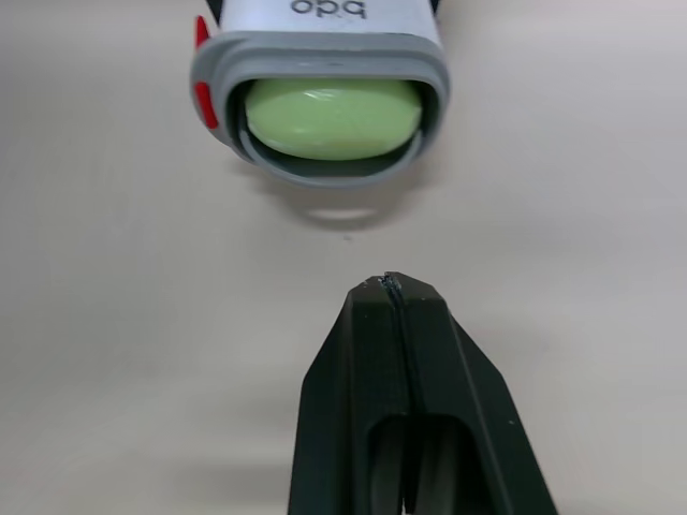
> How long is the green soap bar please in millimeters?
Around 44 mm.
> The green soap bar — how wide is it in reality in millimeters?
Around 20 mm.
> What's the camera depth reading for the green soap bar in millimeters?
Around 103 mm.
